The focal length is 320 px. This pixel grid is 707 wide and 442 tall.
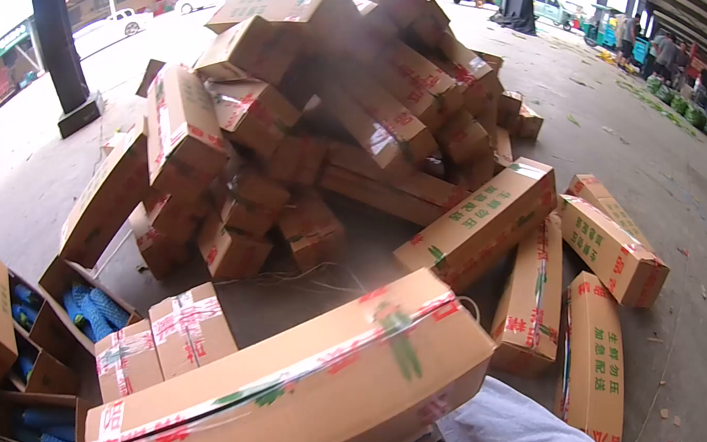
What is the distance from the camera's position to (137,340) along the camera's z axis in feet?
1.589

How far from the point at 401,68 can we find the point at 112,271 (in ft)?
3.796

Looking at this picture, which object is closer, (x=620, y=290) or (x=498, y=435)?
(x=498, y=435)

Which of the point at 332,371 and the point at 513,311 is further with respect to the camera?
the point at 513,311

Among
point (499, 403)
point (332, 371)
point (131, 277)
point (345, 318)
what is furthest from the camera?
point (131, 277)

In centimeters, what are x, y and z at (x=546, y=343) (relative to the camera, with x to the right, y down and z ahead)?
(45.0, 27.2, 60.6)

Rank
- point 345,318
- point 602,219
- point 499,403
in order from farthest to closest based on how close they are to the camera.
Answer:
point 602,219 → point 499,403 → point 345,318

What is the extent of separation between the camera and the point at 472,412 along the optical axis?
0.492 m

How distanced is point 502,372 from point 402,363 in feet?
1.788

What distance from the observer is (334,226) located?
877mm

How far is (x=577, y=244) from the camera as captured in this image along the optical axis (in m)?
0.841

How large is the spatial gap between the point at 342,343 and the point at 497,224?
0.592 metres

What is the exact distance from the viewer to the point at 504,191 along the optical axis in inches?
31.88

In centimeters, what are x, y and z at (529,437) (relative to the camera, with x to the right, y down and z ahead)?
(29.8, 35.2, 38.6)

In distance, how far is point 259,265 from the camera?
871 mm

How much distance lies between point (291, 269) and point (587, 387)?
2.744 feet

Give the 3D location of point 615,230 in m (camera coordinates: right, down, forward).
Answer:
(0.743, 0.002, 0.689)

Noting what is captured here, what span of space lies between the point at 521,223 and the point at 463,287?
9.80 inches

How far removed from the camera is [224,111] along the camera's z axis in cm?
77.4

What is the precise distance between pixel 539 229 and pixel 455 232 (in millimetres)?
311

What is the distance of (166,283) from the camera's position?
876 millimetres

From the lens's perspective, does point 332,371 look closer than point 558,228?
Yes

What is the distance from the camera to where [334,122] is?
1012 millimetres
